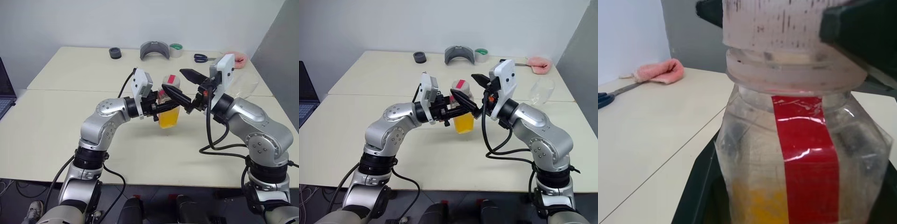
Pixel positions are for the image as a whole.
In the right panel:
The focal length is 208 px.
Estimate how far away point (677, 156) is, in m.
0.324
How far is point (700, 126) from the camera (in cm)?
39.7
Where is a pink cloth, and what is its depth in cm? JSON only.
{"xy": [658, 72], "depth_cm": 59.2}
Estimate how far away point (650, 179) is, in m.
0.284
